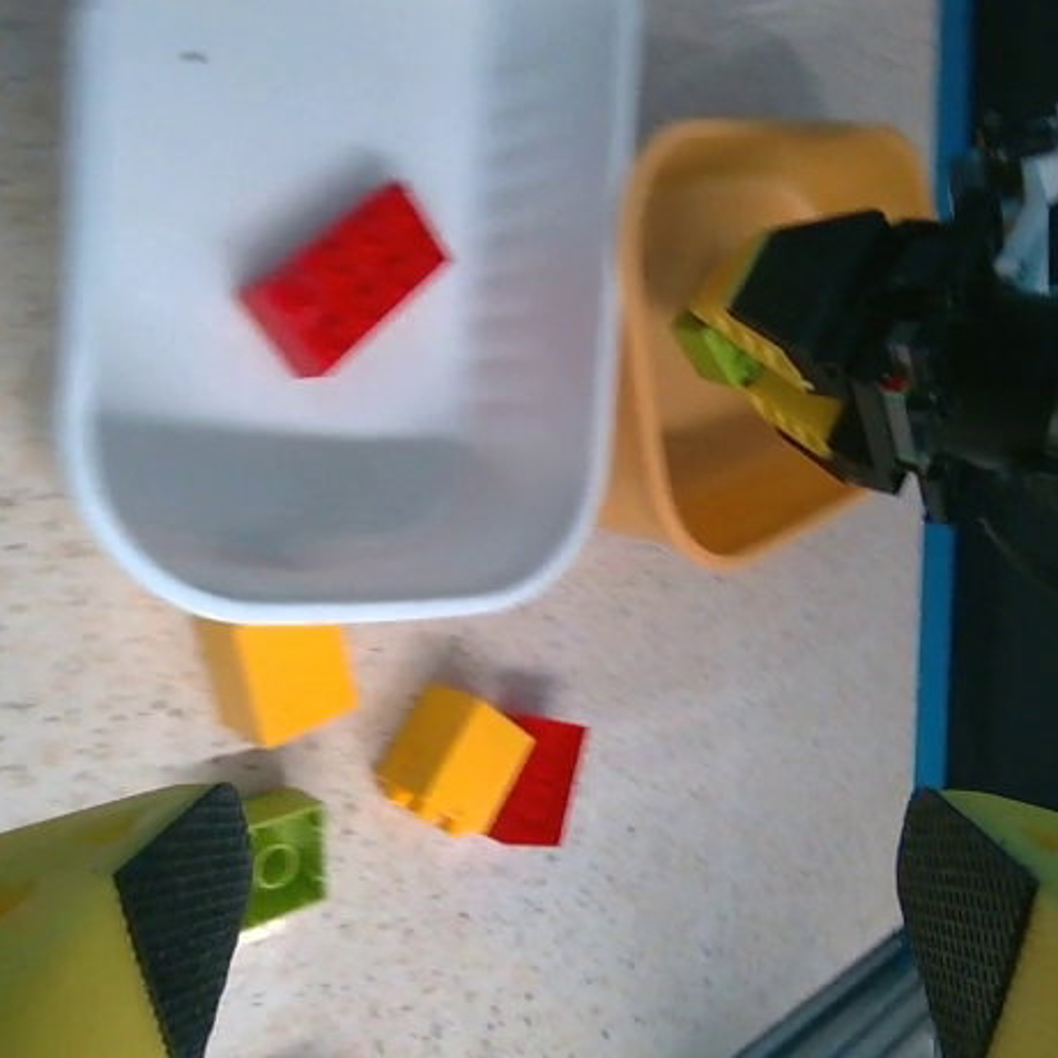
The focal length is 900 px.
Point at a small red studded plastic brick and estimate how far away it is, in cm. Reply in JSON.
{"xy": [334, 293], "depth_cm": 27.1}
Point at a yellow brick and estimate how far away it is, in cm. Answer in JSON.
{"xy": [281, 677], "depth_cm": 25.5}
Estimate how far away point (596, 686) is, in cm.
39.1
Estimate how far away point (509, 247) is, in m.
0.320
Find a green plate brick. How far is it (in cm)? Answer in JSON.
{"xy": [281, 817], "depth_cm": 26.7}
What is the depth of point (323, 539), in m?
0.291
